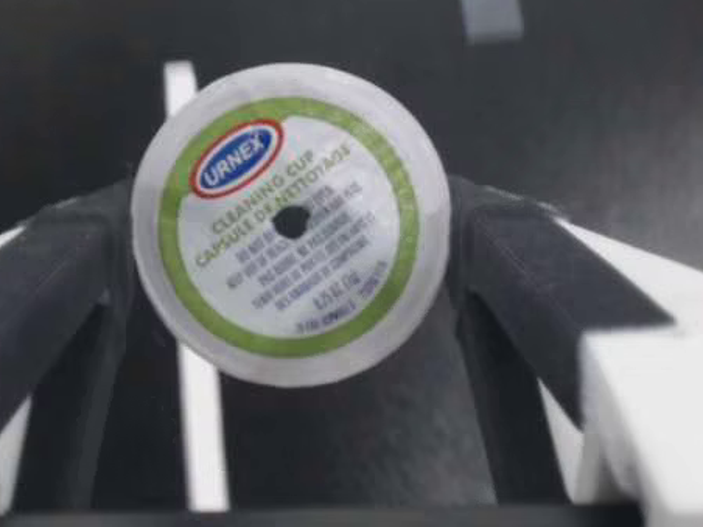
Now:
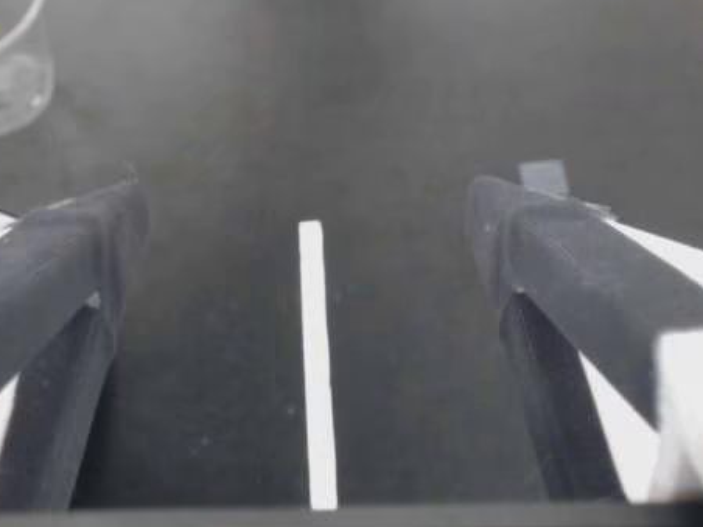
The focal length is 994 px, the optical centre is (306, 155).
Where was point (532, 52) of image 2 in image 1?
out of view
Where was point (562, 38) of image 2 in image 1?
out of view
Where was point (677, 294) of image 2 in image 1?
on the gripper
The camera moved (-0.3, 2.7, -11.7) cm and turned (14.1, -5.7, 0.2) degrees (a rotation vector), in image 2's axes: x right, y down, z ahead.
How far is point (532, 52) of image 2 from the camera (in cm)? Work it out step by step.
Match in image 1: out of view, so can't triangulate
Depth by eye ≈ 47.5 cm
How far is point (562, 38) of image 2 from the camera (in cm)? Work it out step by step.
Match in image 1: out of view, so can't triangulate
Depth by eye ≈ 47.8 cm
